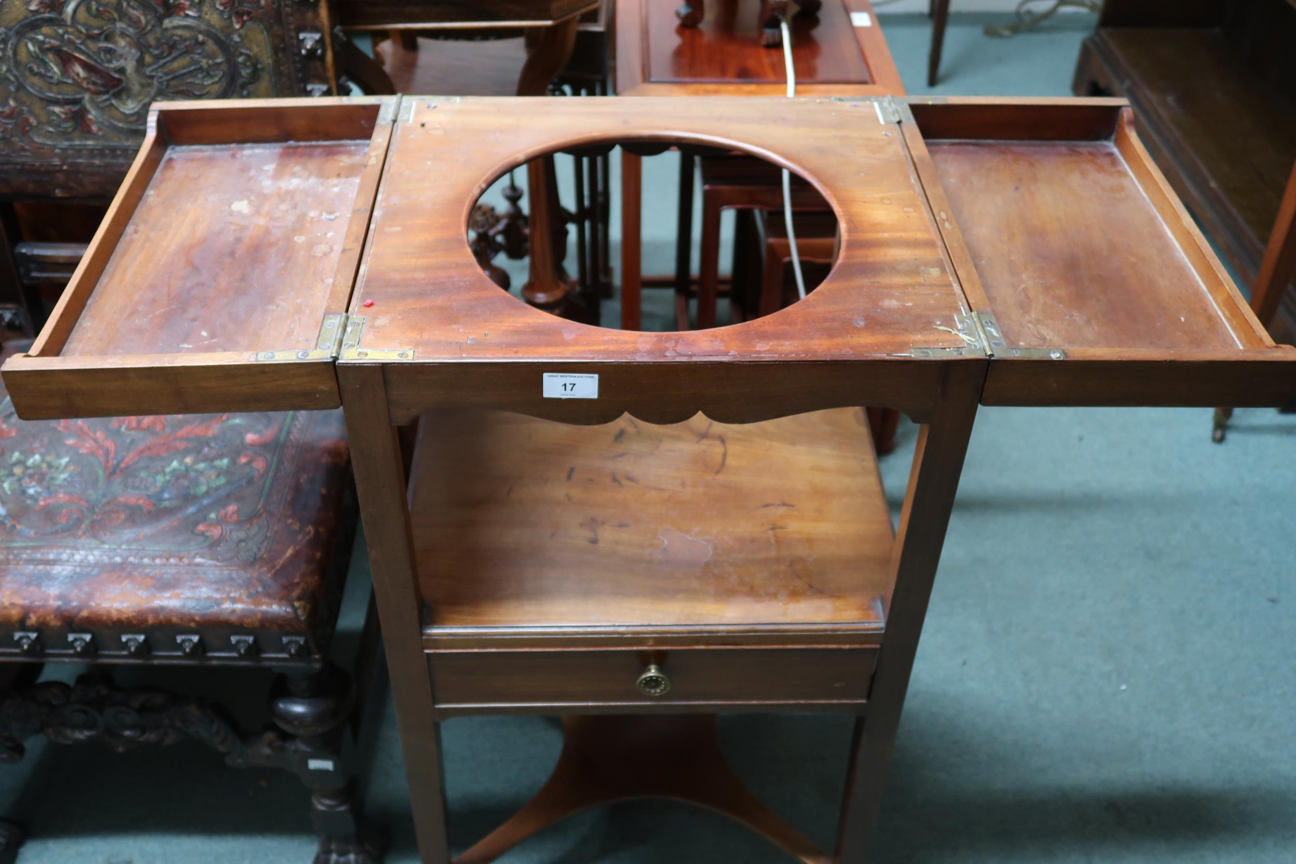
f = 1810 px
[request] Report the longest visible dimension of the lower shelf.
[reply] roughly 0.34 m
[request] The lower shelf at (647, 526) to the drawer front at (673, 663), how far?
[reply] roughly 0.11 m
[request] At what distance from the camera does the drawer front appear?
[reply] roughly 1.24 m
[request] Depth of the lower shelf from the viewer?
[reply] roughly 1.29 m
